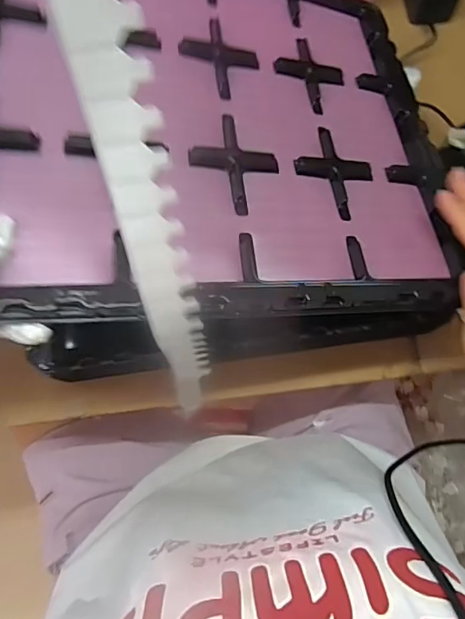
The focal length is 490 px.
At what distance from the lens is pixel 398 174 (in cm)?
38.6

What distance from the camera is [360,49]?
0.446 metres

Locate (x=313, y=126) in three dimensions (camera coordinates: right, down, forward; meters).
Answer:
(0.067, -0.151, 0.387)

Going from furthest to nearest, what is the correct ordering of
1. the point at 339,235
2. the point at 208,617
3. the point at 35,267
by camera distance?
the point at 339,235, the point at 35,267, the point at 208,617

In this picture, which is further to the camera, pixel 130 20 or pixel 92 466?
pixel 92 466

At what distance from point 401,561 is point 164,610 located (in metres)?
0.131

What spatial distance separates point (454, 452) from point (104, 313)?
2.704ft

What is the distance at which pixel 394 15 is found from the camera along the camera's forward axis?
1.785ft

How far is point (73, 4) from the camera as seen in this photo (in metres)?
0.166

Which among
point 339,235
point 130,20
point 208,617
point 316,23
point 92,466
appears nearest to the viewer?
point 130,20

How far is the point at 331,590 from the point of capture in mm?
270

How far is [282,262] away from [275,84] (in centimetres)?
16.8

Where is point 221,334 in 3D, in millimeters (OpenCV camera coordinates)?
(-8, 19, 420)

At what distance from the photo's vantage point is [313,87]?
0.402 meters

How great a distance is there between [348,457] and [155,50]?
0.394 metres

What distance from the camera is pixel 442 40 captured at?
598mm

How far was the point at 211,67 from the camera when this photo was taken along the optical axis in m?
0.378

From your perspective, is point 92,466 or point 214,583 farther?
point 92,466

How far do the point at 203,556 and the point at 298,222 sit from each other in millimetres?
230

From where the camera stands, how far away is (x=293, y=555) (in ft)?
1.003

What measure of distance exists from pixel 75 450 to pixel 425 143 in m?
0.479

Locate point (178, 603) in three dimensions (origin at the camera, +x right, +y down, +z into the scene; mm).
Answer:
(-27, 154, 275)

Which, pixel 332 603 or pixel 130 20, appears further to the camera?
pixel 332 603
